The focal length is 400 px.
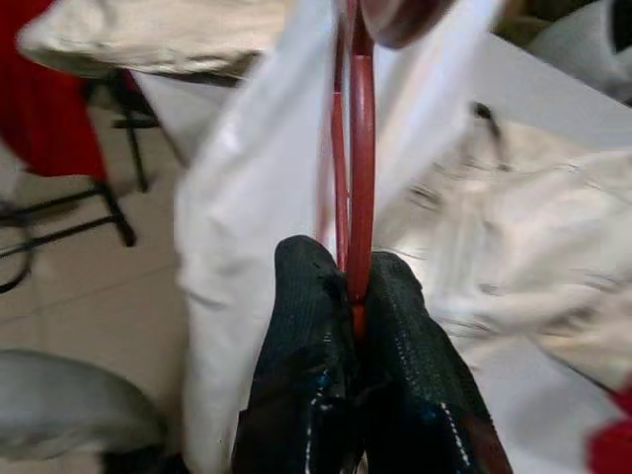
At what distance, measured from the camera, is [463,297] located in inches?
11.09

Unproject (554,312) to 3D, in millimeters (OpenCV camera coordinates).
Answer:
(148, 48, 247)

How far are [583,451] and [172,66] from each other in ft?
1.824

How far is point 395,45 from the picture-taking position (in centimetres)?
6.2

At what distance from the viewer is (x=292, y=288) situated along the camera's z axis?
0.075m

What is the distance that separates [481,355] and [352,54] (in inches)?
8.73

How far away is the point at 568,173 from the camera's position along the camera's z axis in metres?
0.309

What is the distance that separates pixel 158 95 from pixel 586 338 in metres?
0.477

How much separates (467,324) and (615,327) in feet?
0.287

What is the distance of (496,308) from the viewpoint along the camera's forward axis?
0.865ft

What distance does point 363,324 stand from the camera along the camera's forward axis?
0.254ft

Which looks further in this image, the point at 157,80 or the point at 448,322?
the point at 157,80

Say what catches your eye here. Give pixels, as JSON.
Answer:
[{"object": "red wire", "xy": [354, 178]}]

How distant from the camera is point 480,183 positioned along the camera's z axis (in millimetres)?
321

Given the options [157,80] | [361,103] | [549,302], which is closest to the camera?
[361,103]

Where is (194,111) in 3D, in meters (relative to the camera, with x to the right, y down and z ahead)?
(-0.140, -0.143, 0.463)

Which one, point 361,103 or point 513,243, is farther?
point 513,243

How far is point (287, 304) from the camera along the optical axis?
0.234ft
